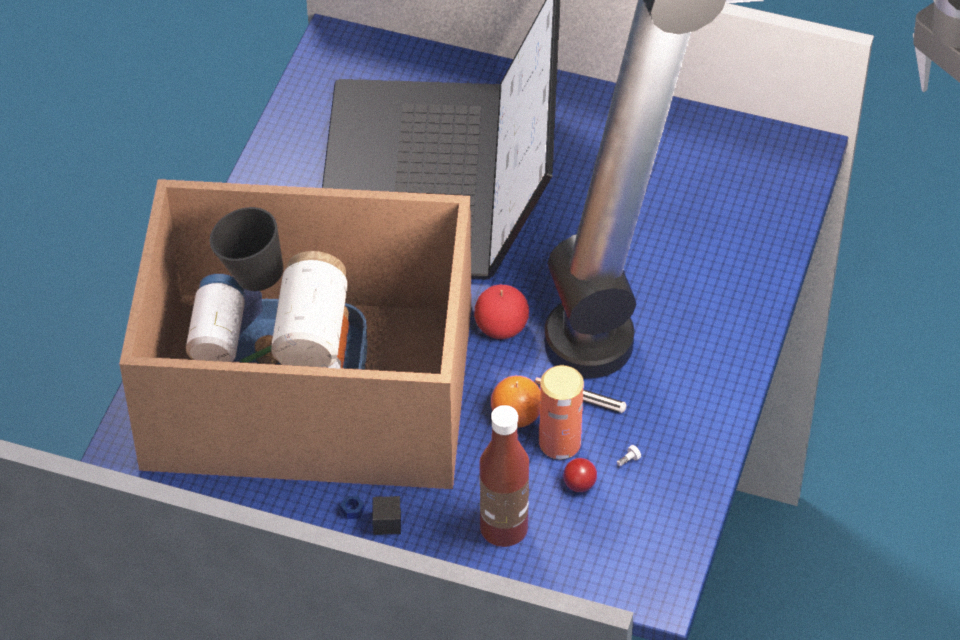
Camera-to-cup at (249,247) range? -> Approximately 3.29 m.
Measure how far the can at (561,412) and the spot at pixel (272,68) are from each other. -> Approximately 1.95 m.
Say the depth of the can at (561,412). -> Approximately 3.19 m.
Say the depth of the bottle at (504,483). -> Approximately 3.09 m.
In this image, which is closer: the spot at pixel (621,136) or the spot at pixel (942,294)? -> The spot at pixel (621,136).
